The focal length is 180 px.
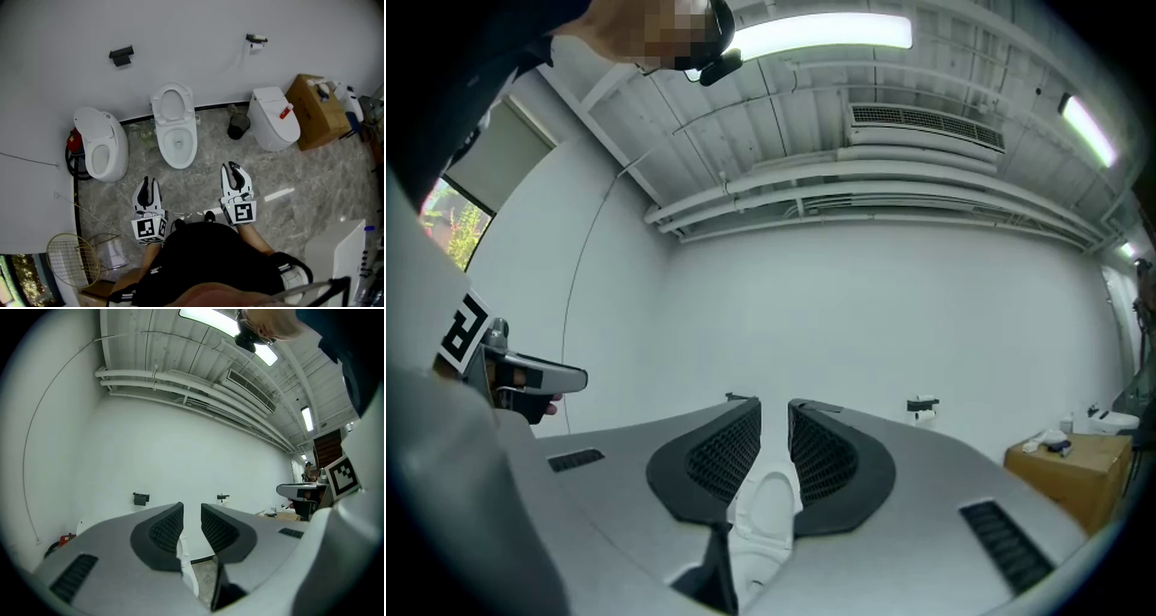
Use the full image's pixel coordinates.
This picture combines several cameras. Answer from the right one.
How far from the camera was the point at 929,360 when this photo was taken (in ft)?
2.996

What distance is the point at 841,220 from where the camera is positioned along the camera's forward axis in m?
1.445

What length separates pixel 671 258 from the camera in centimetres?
186.4

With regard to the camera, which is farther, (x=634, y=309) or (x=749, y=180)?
(x=634, y=309)

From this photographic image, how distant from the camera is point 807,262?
4.547ft

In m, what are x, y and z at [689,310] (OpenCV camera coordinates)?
(-0.747, -0.018, 1.522)

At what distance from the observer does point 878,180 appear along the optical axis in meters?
1.044

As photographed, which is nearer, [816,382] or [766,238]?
[816,382]

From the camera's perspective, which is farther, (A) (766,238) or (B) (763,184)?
(A) (766,238)

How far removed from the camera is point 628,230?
1.293 m

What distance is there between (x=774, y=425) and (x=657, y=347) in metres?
1.223

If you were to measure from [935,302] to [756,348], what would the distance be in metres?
1.315

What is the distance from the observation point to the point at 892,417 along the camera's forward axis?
2.831ft

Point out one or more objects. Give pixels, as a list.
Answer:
- raised seat (768, 507)

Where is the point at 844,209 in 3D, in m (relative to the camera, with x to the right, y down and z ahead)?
(0.619, -0.886, 1.387)

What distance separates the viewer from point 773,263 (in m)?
1.468

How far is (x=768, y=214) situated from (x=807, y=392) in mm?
1656

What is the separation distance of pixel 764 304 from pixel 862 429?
129.0 centimetres
